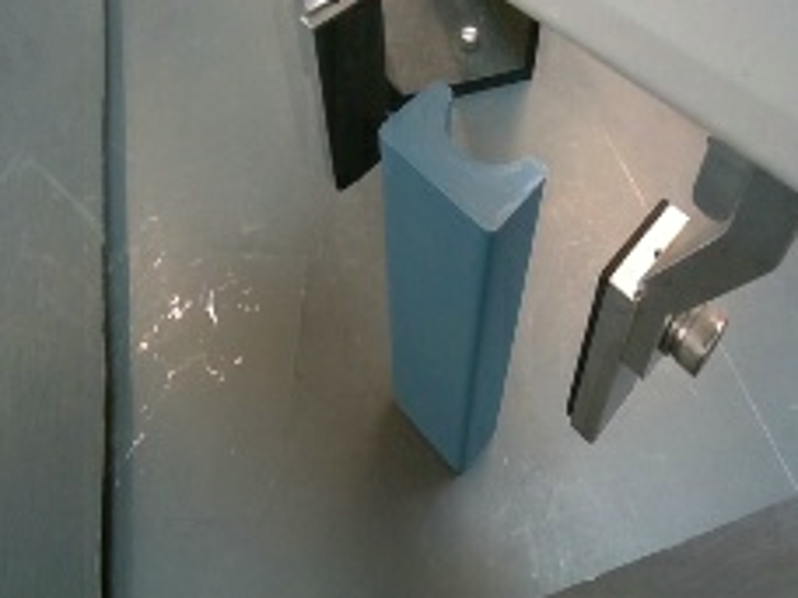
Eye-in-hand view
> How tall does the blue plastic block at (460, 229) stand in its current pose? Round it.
approx. 4 inches
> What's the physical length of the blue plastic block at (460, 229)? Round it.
approx. 4 inches
